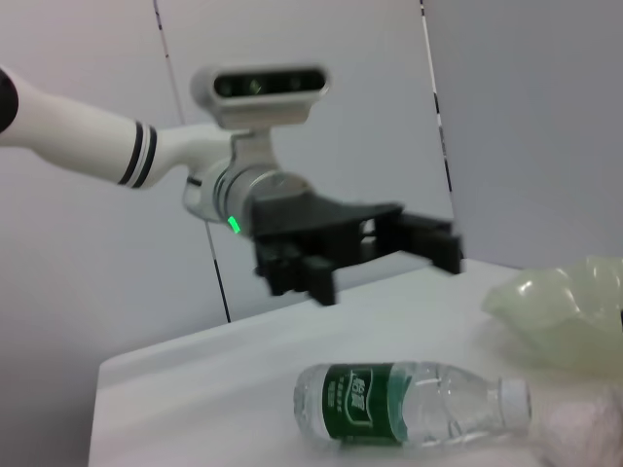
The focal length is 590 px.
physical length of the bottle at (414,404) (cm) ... 17.6
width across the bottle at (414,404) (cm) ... 6.0
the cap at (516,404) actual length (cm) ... 3.7
